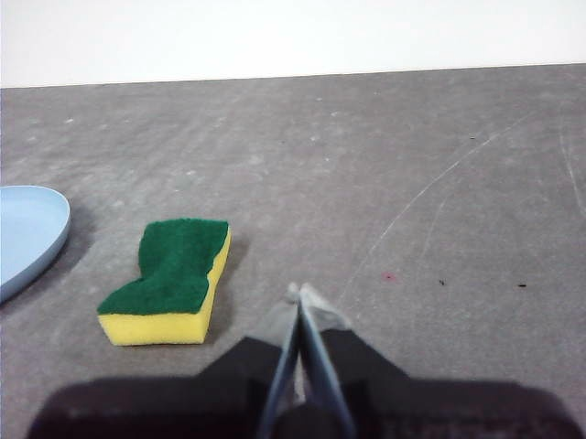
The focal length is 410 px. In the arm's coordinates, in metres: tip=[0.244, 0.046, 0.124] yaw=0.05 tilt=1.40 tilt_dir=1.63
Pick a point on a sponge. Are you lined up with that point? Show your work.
Sponge: pixel (163, 306)
Spot straight below the gripper: below the picture
Offset right in the picture ≈ -0.086 m
Offset up in the picture ≈ 0.086 m
Picture right, in the arm's axes = (cos(yaw), sin(yaw)) = (cos(0.05), sin(0.05)) = (0.999, 0.050)
Picture up, in the arm's axes = (-sin(yaw), cos(yaw)) = (-0.050, 0.999)
Move = offset right × picture right + offset up × picture up = -0.086 × (0.999, 0.050) + 0.086 × (-0.050, 0.999) = (-0.090, 0.082) m
New position = tip + move = (0.244, 0.046) + (-0.090, 0.082) = (0.154, 0.128) m
Distance to move = √((-0.090)² + 0.082²) = 0.122 m
Lined up (within 0.02 m)? 0.122 ≥ 0.02, so no
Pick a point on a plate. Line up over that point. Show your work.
Plate: pixel (35, 212)
Spot straight below the gripper: below the picture
Offset right in the picture ≈ -0.265 m
Offset up in the picture ≈ 0.252 m
Picture right, in the arm's axes = (cos(yaw), sin(yaw)) = (cos(0.05), sin(0.05)) = (0.999, 0.050)
Picture up, in the arm's axes = (-sin(yaw), cos(yaw)) = (-0.050, 0.999)
Move = offset right × picture right + offset up × picture up = -0.265 × (0.999, 0.050) + 0.252 × (-0.050, 0.999) = (-0.277, 0.238) m
New position = tip + move = (0.244, 0.046) + (-0.277, 0.238) = (-0.033, 0.284) m
Distance to move = √((-0.277)² + 0.238²) = 0.365 m
Lined up before the move (within 0.02 m)? 0.365 ≥ 0.02, so no
